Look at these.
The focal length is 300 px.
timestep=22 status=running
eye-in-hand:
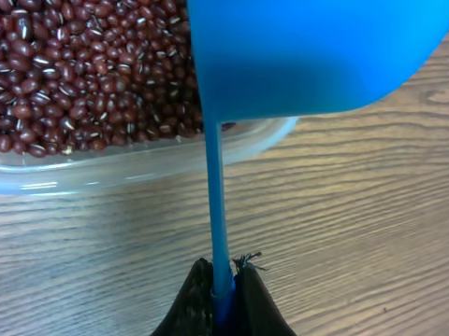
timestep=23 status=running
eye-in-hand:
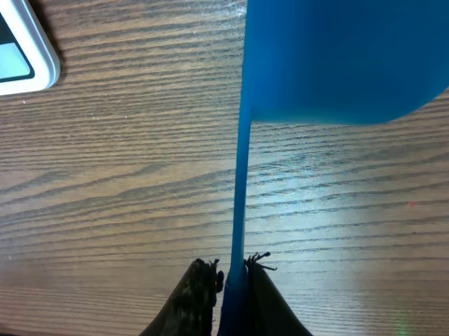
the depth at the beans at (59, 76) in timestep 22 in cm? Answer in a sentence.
It's 14.3 cm away.
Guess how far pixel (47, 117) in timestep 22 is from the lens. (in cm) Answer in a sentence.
I'd estimate 14.0 cm.
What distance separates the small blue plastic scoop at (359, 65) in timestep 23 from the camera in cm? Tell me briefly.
Maybe 12.3 cm.
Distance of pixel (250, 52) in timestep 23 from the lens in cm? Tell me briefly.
Looks like 13.1 cm.
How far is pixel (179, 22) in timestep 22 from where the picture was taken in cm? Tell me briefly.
Roughly 15.8 cm.
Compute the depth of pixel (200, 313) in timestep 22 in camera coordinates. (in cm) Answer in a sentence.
It's about 6.6 cm away.
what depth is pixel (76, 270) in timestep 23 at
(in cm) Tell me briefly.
Looks like 25.2 cm.
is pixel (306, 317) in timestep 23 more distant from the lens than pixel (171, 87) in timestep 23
Yes.
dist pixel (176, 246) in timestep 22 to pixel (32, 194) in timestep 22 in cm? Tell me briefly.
Close to 9.1 cm.
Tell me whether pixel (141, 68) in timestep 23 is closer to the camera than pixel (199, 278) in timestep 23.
No.
